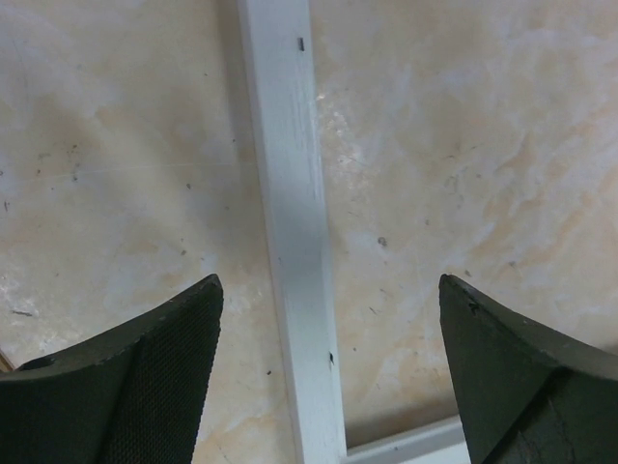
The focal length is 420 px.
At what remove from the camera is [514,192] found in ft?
0.710

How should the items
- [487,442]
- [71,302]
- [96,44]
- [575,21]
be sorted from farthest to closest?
[575,21]
[71,302]
[96,44]
[487,442]

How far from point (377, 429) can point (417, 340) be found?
58mm

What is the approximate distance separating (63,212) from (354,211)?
121 mm

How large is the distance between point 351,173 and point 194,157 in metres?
0.068

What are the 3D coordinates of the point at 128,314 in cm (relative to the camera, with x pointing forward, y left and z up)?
(18.4, 7.7, -3.6)

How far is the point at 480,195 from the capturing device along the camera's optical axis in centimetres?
21.2

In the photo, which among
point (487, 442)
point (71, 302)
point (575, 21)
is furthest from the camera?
point (575, 21)

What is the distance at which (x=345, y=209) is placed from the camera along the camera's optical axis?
195mm

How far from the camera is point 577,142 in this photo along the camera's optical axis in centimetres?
21.8

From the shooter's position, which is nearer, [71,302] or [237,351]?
[71,302]

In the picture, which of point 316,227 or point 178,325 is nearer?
point 178,325

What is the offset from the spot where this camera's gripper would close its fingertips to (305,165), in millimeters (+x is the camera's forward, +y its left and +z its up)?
(11, 9, 45)

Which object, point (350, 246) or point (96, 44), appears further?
point (350, 246)

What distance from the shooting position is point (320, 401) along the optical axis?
0.622ft

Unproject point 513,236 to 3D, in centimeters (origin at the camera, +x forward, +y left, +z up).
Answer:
(22.4, -11.3, -0.2)

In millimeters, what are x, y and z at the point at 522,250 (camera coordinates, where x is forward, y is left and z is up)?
(228, -121, -11)

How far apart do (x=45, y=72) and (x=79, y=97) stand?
13 millimetres

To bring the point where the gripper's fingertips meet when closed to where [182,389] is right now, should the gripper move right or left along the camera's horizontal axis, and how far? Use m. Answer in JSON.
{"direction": "left", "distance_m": 0.040}

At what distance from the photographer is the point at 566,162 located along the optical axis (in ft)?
0.721

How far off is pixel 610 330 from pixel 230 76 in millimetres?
282

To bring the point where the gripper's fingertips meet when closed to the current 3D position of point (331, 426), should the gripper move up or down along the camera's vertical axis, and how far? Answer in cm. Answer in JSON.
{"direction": "down", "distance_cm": 7.2}

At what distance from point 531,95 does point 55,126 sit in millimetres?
213

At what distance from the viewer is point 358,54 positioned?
0.582 feet

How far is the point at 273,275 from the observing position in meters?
0.190

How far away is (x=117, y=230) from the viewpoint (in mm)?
173

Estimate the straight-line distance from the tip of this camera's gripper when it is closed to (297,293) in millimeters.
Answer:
28
